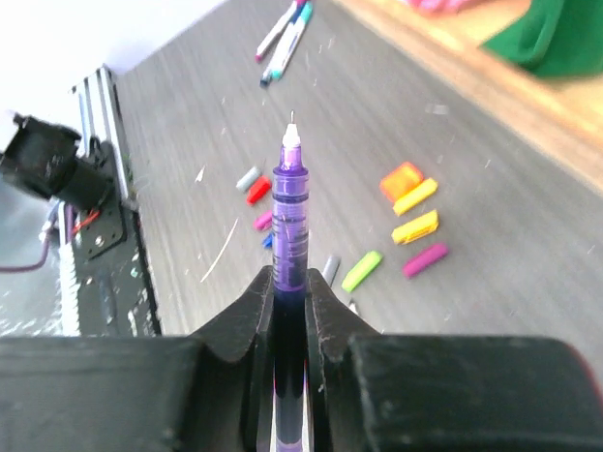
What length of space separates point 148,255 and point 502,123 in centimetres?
41.7

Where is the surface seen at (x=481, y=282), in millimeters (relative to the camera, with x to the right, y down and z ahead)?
(147, 46, 311)

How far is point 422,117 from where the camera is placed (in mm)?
396

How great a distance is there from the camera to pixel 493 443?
29 mm

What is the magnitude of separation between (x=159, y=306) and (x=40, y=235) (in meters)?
0.282

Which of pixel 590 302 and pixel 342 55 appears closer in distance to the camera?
pixel 590 302

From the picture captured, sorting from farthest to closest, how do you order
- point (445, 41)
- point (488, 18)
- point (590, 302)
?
point (488, 18), point (445, 41), point (590, 302)

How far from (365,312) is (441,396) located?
1.038ft

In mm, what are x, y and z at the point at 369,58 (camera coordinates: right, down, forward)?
(81, -201, 457)

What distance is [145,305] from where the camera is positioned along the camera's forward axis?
437mm

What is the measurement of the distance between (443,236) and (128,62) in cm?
68.1

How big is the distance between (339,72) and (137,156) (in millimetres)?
315

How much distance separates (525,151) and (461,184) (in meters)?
0.061

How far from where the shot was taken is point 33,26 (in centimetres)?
62.6

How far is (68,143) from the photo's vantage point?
0.459 metres

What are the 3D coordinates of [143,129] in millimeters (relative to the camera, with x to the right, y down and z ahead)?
(-243, -149, 580)

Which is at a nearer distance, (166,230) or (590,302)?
(590,302)

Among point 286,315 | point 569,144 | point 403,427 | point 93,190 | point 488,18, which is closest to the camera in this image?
point 403,427

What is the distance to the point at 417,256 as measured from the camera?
0.334 meters

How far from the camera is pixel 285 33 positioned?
52.4 cm

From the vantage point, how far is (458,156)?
36.4 cm

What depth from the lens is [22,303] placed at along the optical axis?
52.1 cm

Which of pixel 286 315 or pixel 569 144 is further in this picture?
pixel 569 144
